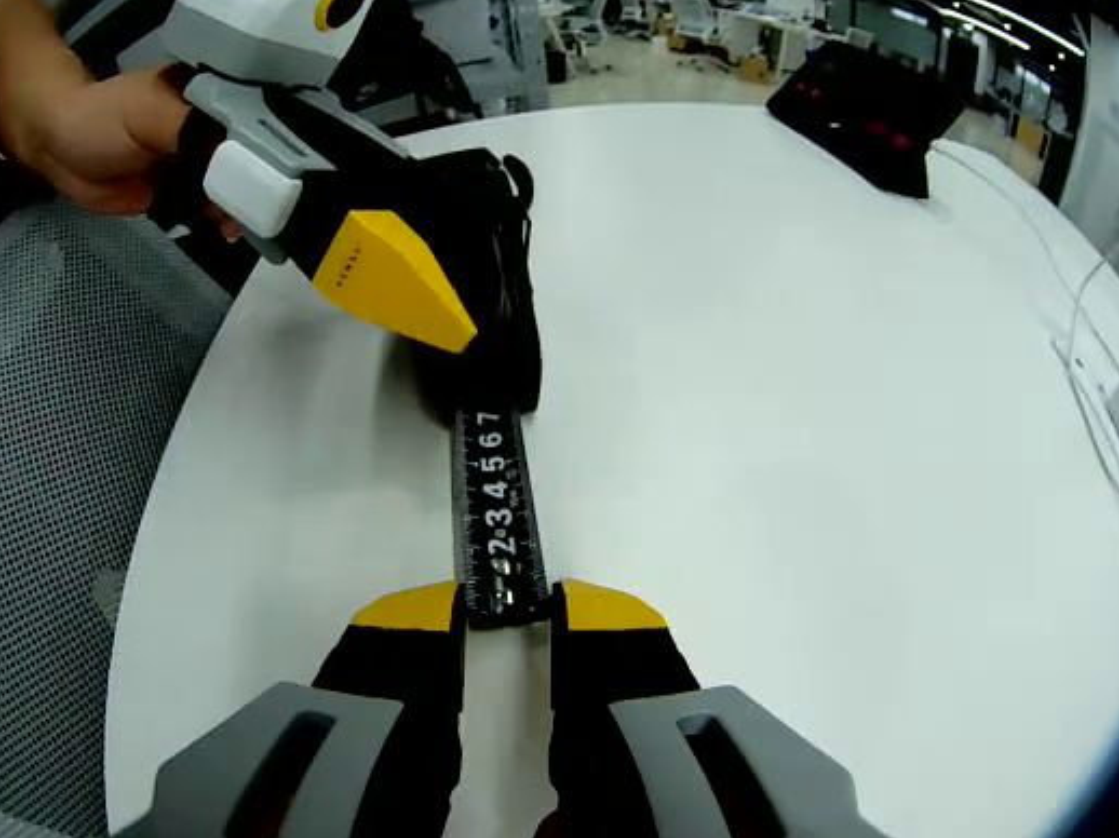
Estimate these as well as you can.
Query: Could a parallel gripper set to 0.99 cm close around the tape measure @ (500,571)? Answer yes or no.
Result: no
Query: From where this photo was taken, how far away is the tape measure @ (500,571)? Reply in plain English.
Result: Looking through the camera, the tape measure @ (500,571) is about 0.114 m away.
